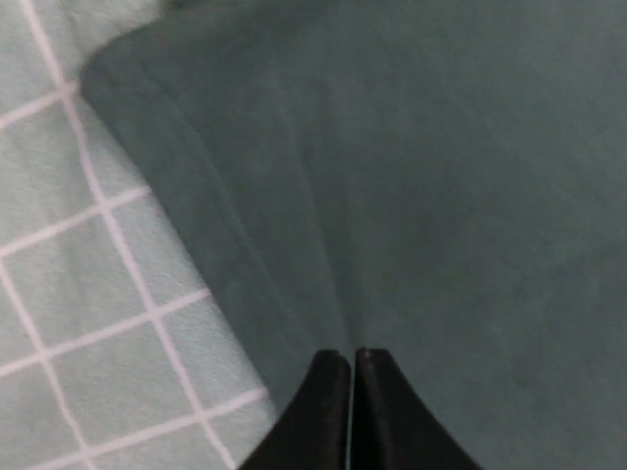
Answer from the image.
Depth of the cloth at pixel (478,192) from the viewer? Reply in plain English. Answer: Somewhere near 185mm.
